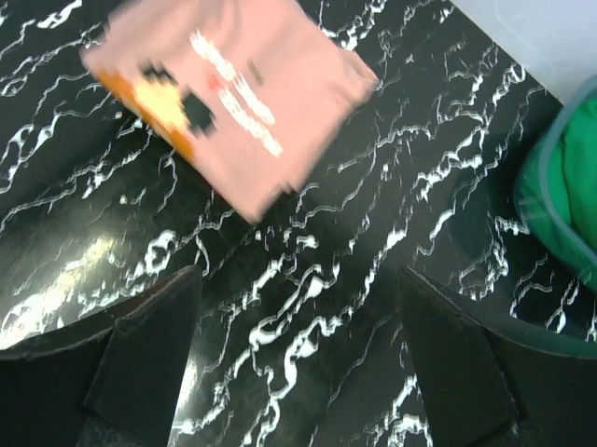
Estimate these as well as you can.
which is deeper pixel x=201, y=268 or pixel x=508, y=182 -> pixel x=508, y=182
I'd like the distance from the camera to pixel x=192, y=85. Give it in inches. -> about 13.2 inches
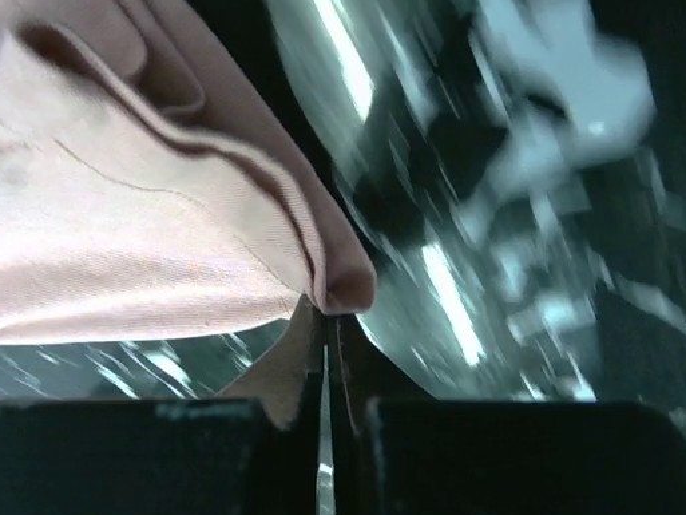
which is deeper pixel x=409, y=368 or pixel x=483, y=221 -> pixel x=409, y=368
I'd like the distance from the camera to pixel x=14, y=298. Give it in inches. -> about 6.7 inches
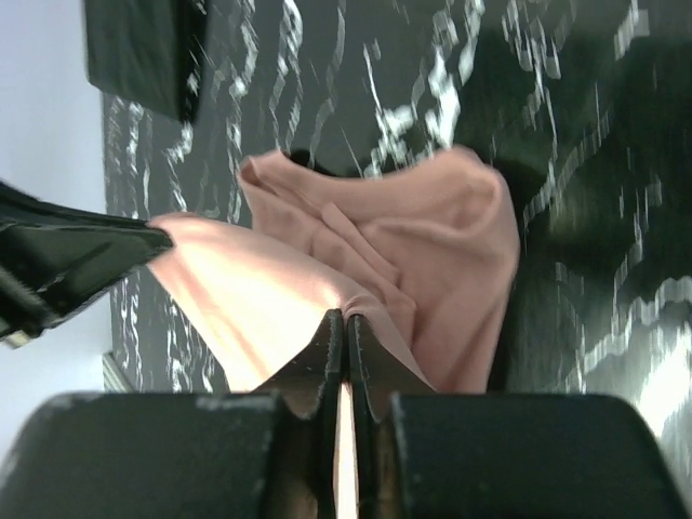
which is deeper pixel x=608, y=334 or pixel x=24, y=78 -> pixel x=24, y=78
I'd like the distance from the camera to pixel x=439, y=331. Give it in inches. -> about 9.0 inches
